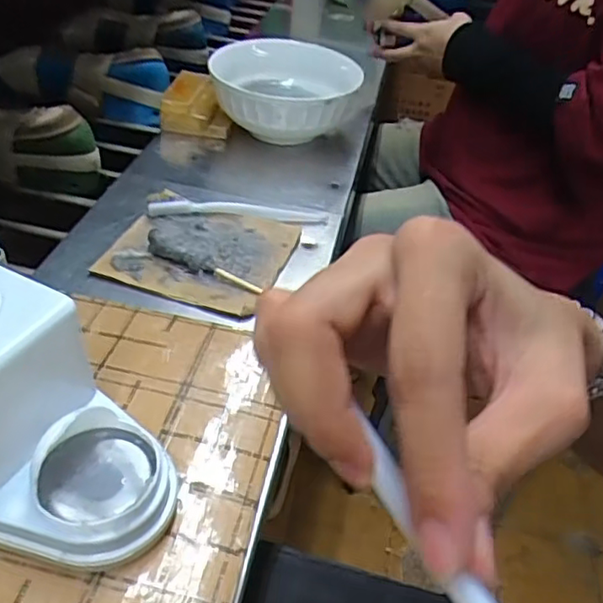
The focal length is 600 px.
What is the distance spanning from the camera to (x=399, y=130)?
39.92 inches

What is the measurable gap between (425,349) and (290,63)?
714mm

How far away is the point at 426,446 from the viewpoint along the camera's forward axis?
141 mm

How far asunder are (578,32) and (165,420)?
62.3 cm

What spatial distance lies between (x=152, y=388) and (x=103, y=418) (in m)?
0.066

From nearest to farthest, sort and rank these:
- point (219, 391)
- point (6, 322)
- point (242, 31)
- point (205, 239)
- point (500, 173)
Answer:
point (6, 322) → point (219, 391) → point (205, 239) → point (500, 173) → point (242, 31)

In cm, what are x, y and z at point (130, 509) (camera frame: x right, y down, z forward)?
(-8.7, 10.7, 30.9)

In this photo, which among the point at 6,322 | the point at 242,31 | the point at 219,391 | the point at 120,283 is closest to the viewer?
the point at 6,322

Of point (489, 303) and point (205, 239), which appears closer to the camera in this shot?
point (489, 303)

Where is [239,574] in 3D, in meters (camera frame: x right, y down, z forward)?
(-0.034, 0.148, 0.328)

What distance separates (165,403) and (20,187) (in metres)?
0.395

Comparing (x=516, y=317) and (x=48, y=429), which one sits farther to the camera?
(x=48, y=429)

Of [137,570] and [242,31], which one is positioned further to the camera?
[242,31]

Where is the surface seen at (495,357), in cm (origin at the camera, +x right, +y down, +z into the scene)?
(5.7, 1.7, 17.9)

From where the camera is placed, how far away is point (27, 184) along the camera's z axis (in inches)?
26.23

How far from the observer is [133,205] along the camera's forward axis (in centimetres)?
59.5

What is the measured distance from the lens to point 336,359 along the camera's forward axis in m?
0.156

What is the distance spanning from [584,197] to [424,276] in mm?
591

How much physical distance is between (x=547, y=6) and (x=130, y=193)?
50.4 centimetres

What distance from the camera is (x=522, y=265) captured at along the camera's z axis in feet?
2.497

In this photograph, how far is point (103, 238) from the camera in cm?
55.3

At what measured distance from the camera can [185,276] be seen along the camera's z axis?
1.674 ft

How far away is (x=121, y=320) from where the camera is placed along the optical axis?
45.9cm
